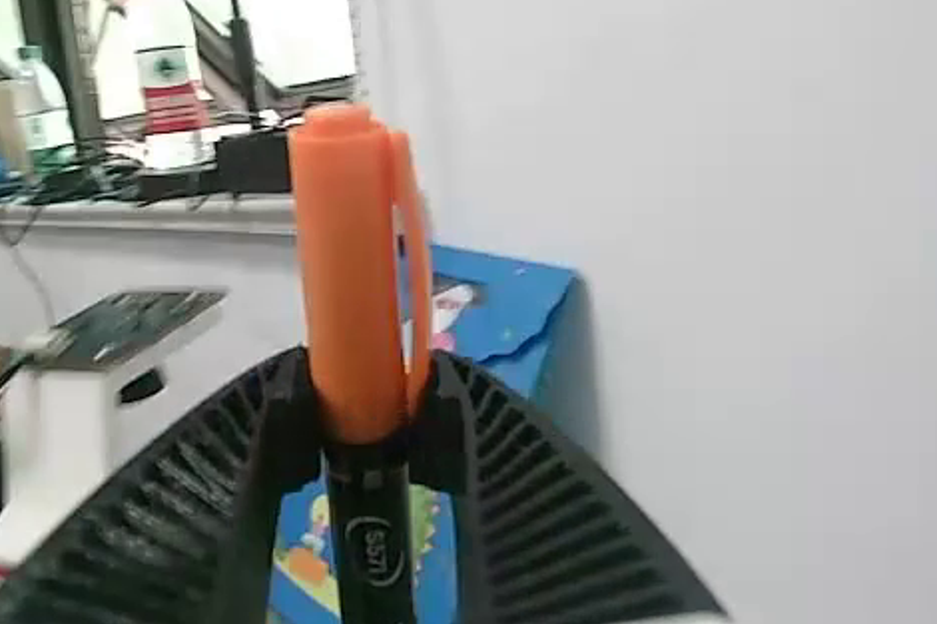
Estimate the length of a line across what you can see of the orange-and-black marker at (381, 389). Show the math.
Actual span ≈ 1.5 cm
Edge pixels: (320, 395), (424, 385)
Span in pixels = √((424 - 320)² + (395 - 385)²) = 104 px
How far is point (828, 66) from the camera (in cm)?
43.2
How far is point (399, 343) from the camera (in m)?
0.124
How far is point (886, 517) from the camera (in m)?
0.438
